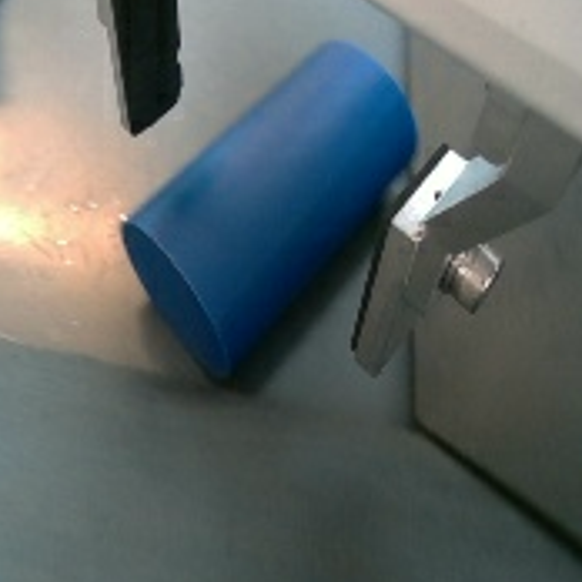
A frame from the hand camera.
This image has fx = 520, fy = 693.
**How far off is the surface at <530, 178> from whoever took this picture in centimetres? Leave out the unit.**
9.5

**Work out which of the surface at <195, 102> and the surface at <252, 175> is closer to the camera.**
surface at <252, 175>

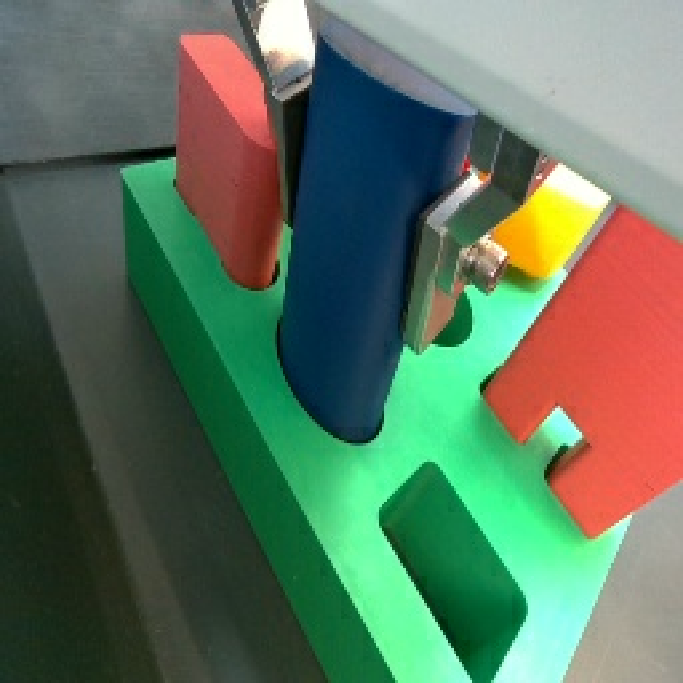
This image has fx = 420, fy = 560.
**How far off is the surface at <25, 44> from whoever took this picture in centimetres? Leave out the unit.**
27.2

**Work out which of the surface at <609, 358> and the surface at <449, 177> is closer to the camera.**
surface at <449, 177>

